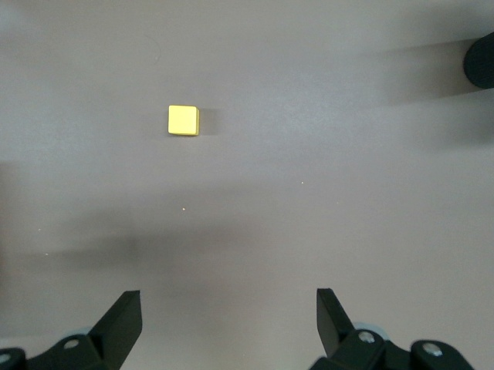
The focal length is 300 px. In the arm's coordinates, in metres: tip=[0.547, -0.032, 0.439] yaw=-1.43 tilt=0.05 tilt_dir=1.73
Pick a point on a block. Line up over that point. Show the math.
Block: pixel (184, 122)
Spot straight below the gripper: (252, 190)
Offset right in the picture ≈ -0.122 m
Offset up in the picture ≈ 0.132 m
Picture right, in the arm's axes = (cos(yaw), sin(yaw)) = (cos(-1.43), sin(-1.43)) = (0.140, -0.990)
Picture up, in the arm's axes = (-sin(yaw), cos(yaw)) = (0.990, 0.140)
Move = offset right × picture right + offset up × picture up = -0.122 × (0.140, -0.990) + 0.132 × (0.990, 0.140) = (0.114, 0.139) m
Target = tip + move = (0.547, -0.032) + (0.114, 0.139) = (0.661, 0.107) m
Distance to move = √(0.114² + 0.139²) = 0.180 m
Lined up already (within 0.02 m)? 0.180 ≥ 0.02, so no
